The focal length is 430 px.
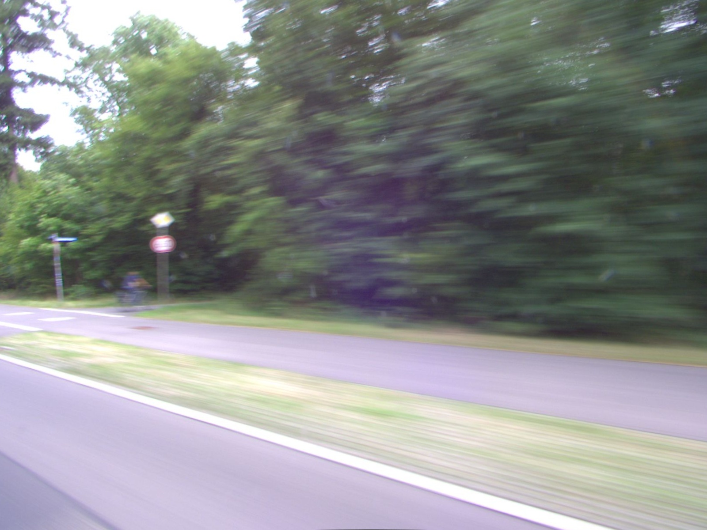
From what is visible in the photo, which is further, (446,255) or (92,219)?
(92,219)

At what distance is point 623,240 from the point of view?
29.0 ft

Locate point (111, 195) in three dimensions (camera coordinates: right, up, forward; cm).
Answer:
(-1264, 350, 2327)

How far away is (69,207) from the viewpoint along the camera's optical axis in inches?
982

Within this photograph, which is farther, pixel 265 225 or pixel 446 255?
pixel 265 225

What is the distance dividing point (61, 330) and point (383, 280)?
927cm

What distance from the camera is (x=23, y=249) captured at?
973 inches

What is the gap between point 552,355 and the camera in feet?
25.1

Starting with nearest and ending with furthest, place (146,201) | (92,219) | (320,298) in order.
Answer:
(320,298)
(146,201)
(92,219)

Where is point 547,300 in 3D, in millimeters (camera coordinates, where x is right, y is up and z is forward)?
(4310, -769, 9447)

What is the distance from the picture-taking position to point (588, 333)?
10369mm

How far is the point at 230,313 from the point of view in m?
15.3

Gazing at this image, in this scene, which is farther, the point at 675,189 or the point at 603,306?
the point at 675,189

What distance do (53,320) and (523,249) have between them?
15.5m

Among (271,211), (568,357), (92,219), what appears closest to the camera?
(568,357)

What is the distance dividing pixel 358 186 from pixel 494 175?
641cm

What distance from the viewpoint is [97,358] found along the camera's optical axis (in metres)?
8.41

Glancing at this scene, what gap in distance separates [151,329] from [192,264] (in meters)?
15.1

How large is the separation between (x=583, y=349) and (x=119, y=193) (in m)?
25.9

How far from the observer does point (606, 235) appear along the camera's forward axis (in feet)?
28.0

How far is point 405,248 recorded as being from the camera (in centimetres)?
1138

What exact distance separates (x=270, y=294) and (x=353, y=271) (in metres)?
5.33

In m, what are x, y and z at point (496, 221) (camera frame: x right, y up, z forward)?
(3.41, 0.98, 10.18)
